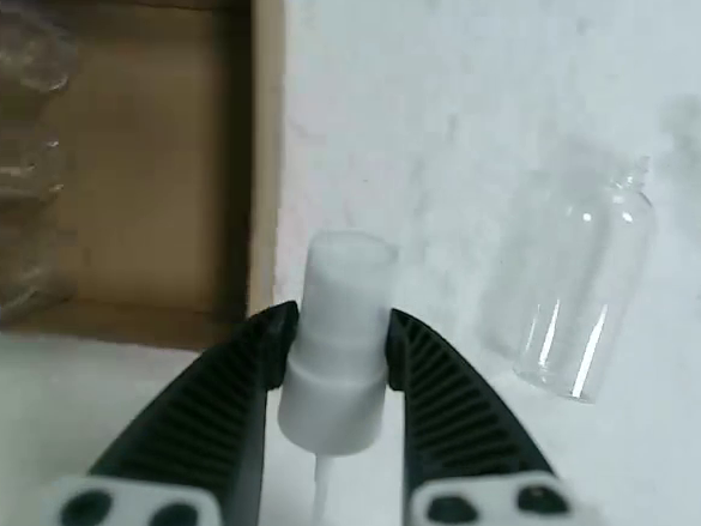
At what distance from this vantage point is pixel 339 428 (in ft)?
0.43

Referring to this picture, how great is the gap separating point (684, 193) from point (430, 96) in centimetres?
13.2

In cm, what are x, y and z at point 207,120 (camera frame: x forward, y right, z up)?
(26.2, -6.8, 6.9)

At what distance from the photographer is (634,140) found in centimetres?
26.0

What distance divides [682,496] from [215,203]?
0.28 metres

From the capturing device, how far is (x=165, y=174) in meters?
0.26

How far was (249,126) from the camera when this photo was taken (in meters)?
0.26

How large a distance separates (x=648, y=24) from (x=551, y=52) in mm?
47

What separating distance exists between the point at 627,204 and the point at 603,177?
0.058 ft

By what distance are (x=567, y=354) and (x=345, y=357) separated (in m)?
0.19

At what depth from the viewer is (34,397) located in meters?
0.28

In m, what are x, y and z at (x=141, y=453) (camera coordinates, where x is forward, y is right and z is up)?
(0.086, -0.033, -0.030)

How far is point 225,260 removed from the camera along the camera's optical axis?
271 mm

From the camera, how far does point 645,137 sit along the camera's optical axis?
0.26 m

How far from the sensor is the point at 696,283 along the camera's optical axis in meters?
0.27

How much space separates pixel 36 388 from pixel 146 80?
0.17 meters

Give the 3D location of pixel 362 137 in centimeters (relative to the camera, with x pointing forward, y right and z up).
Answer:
(26.4, 0.6, 6.1)

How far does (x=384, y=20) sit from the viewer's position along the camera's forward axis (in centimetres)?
25.6
